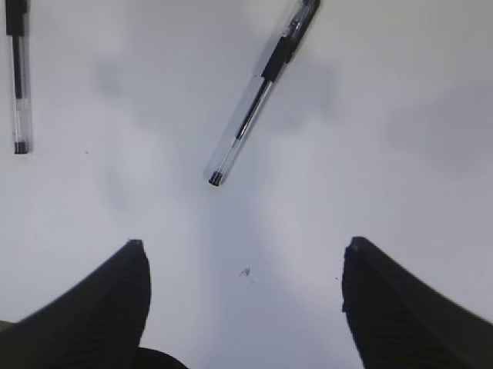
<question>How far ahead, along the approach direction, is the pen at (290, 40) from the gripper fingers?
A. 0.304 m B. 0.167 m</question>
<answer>B</answer>
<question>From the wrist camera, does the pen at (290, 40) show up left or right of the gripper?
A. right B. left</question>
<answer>A</answer>
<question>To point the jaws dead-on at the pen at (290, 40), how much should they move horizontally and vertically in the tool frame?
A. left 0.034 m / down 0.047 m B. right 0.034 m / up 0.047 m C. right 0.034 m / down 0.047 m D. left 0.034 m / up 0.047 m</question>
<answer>B</answer>
